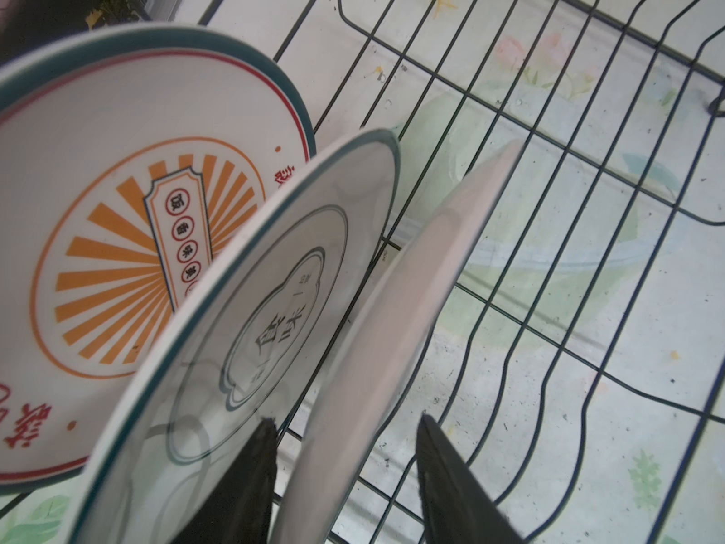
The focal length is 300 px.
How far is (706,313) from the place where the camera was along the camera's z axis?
0.768 ft

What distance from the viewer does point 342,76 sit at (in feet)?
0.775

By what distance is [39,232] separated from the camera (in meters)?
0.082

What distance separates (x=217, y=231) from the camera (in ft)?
0.478

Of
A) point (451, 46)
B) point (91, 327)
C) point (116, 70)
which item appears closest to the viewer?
point (116, 70)

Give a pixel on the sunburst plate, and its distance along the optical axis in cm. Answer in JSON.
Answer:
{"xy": [113, 263], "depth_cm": 10.7}

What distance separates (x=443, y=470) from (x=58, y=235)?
0.405ft

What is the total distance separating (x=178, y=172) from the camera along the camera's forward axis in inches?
4.41

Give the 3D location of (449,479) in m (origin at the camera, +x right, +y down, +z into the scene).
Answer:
(0.020, 0.044, 0.072)

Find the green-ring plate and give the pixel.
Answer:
[263,330]

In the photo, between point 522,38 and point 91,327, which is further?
point 522,38

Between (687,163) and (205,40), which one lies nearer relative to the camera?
(205,40)

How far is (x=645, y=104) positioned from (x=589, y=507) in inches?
10.97

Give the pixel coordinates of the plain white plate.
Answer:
(418, 291)

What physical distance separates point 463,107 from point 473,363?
0.181m

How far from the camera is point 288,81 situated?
0.415 feet

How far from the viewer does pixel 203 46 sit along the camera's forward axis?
90mm

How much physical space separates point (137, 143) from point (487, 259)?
214mm

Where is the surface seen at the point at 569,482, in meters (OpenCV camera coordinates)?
(0.141, 0.134, 0.221)

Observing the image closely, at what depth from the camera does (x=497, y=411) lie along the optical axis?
8.74 inches
